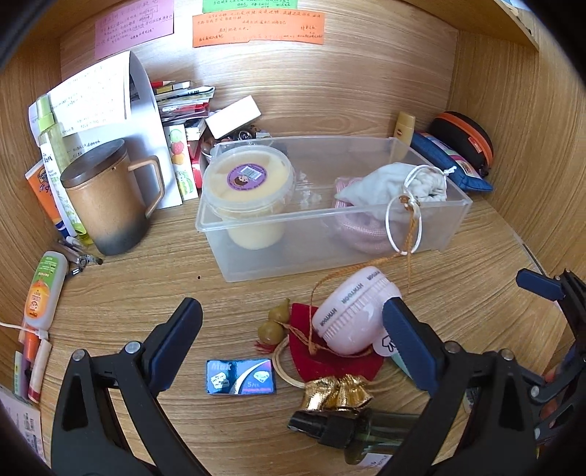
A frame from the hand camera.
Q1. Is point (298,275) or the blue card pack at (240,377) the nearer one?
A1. the blue card pack at (240,377)

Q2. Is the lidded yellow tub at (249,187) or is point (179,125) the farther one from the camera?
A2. point (179,125)

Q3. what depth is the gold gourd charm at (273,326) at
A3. ~6.0 in

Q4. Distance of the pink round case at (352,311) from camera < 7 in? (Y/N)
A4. Y

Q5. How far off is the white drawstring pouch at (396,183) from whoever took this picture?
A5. ~7.4 in

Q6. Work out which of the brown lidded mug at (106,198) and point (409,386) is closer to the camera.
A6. point (409,386)

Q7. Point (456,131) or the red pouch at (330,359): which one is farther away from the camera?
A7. point (456,131)

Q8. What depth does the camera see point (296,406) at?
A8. ~4.9 in

